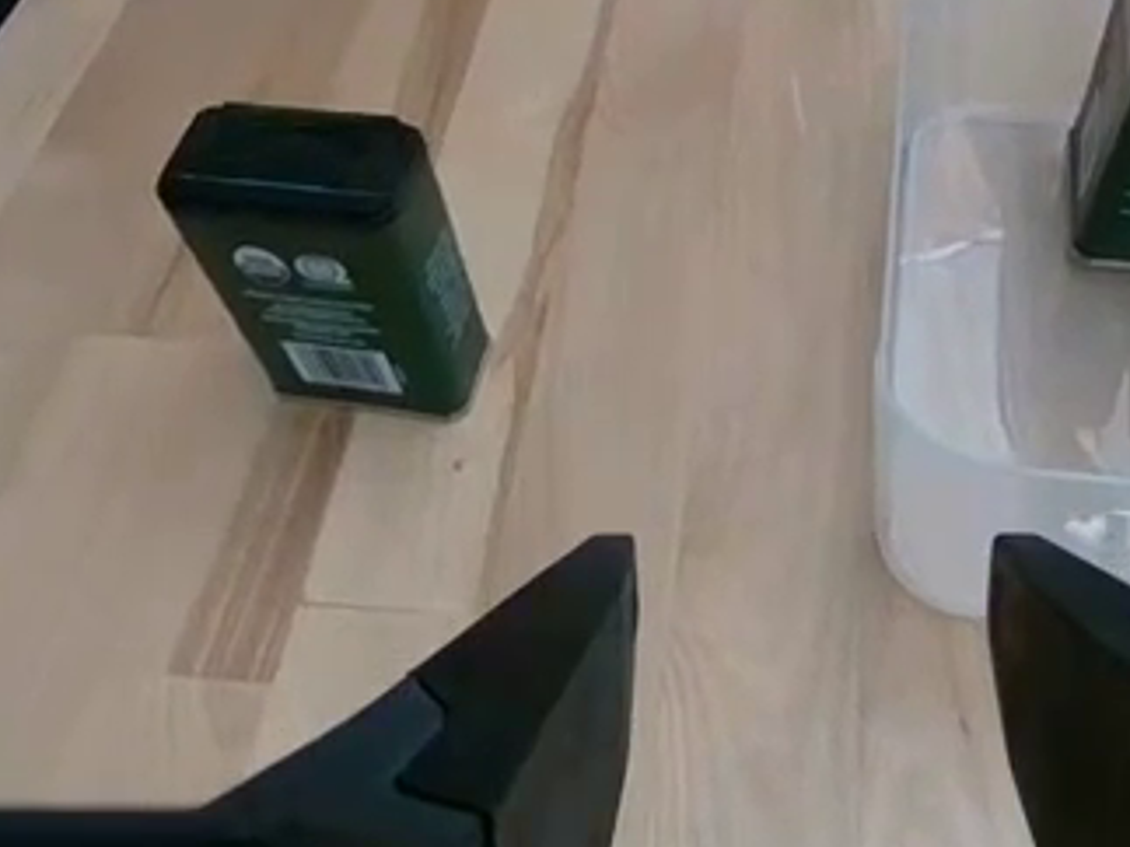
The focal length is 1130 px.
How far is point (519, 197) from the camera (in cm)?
35.8
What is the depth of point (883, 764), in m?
0.253
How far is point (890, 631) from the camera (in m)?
0.271
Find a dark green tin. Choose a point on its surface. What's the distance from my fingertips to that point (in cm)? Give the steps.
Where the fingertips would meet: at (814, 574), depth ~ 10.9 cm
Dark green tin: at (299, 190), depth ~ 24.8 cm
Forward = object depth - fingertip depth = 24.8 - 10.9 = 13.9 cm
Right of the fingertips ~ -10.0 cm
Down from the fingertips ~ -6.0 cm
Distance = sqrt(forward**2 + right**2 + down**2) = sqrt(13.9**2 + (-10.0)**2 + (-6.0)**2) = 18.1 cm
